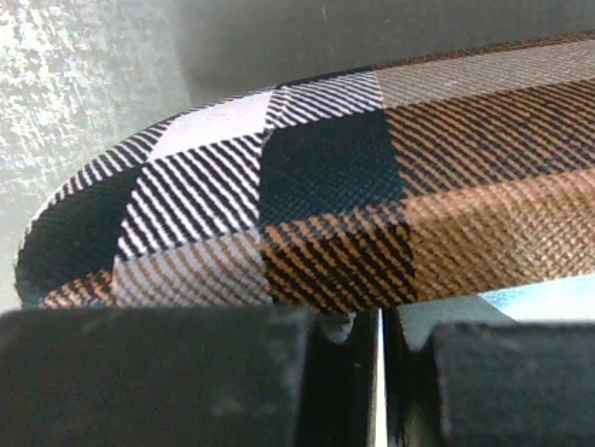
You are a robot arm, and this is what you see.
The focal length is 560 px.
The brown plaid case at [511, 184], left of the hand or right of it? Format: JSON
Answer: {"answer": "right"}
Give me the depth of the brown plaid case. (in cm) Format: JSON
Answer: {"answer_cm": 6.5}
